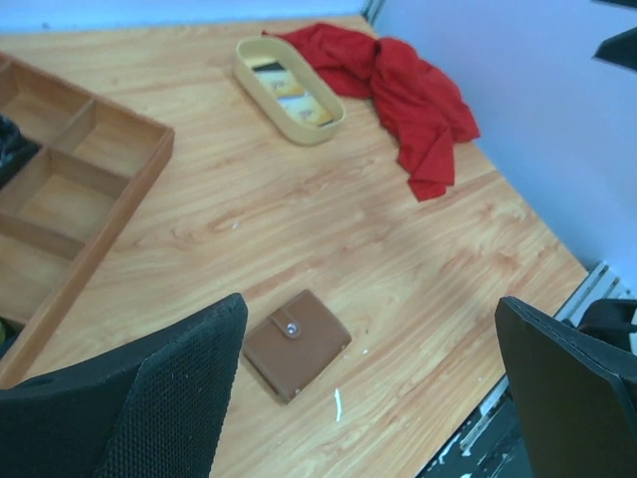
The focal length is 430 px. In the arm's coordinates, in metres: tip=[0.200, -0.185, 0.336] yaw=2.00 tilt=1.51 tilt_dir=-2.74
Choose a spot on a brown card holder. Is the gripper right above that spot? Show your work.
Brown card holder: pixel (301, 338)
Spot straight below the gripper: (226, 455)
Gap right in the picture ~ 0.051 m
Gap up in the picture ~ 0.117 m
Picture right, in the arm's axes = (cos(yaw), sin(yaw)) = (cos(2.00), sin(2.00)) = (-0.416, 0.909)
Picture up, in the arm's axes = (-sin(yaw), cos(yaw)) = (-0.909, -0.416)
Move = gap right * picture right + gap up * picture up = 0.051 * (-0.416, 0.909) + 0.117 * (-0.909, -0.416) = (-0.128, -0.002) m
Goal = tip + move = (0.200, -0.185) + (-0.128, -0.002) = (0.072, -0.187) m
Distance to move = sqrt((-0.128)**2 + (-0.002)**2) = 0.128 m
Lined up (within 0.02 m)? 0.128 >= 0.02, so no
